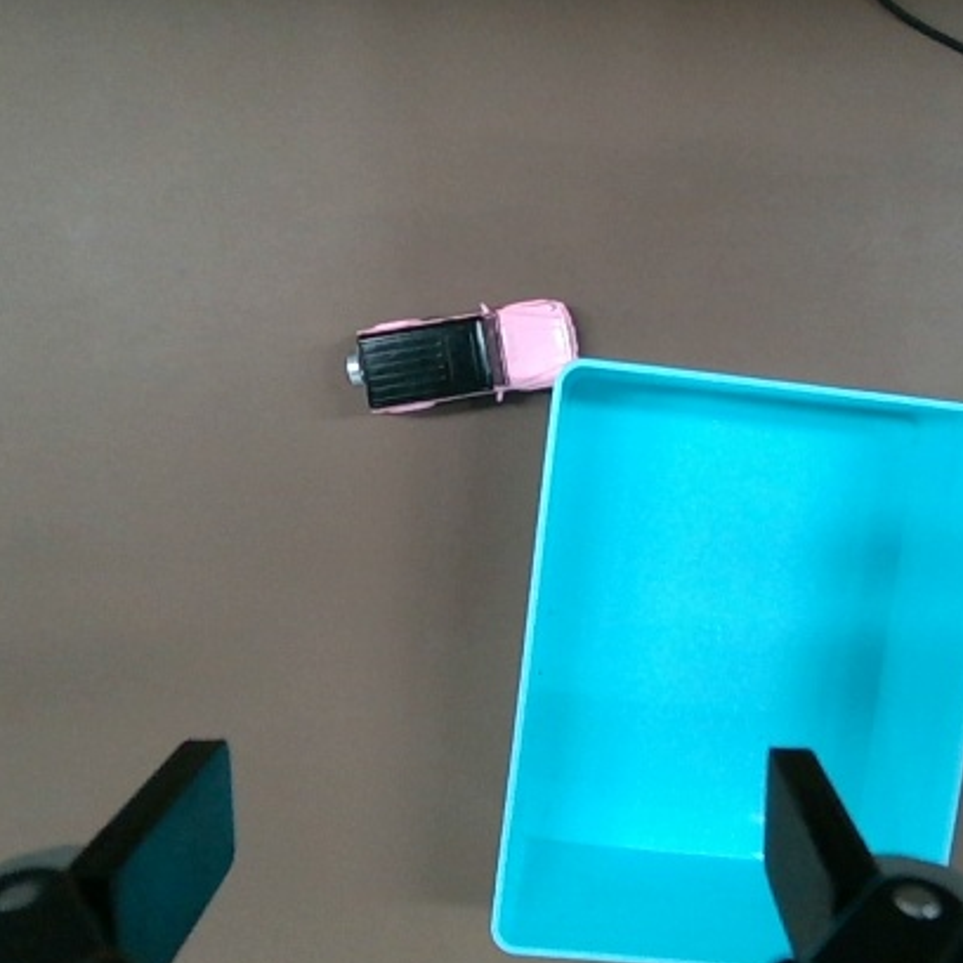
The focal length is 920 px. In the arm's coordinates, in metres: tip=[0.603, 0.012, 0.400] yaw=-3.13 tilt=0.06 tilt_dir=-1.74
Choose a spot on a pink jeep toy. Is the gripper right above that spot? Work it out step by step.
Pink jeep toy: at (468, 355)
Going straight down, the gripper lands at: (537, 491)
Error right in the image ~ -0.039 m
Error up in the image ~ 0.082 m
Image right, in the arm's axes = (cos(yaw), sin(yaw)) = (cos(-3.13), sin(-3.13)) = (-1.000, -0.012)
Image up, in the arm's axes = (-sin(yaw), cos(yaw)) = (0.012, -1.000)
Move = error right * image right + error up * image up = -0.039 * (-1.000, -0.012) + 0.082 * (0.012, -1.000) = (0.040, -0.082) m
Target = tip + move = (0.603, 0.012) + (0.040, -0.082) = (0.643, -0.070) m
Distance to move = sqrt(0.040**2 + (-0.082)**2) = 0.091 m
Lined up (within 0.02 m)? 0.091 >= 0.02, so no
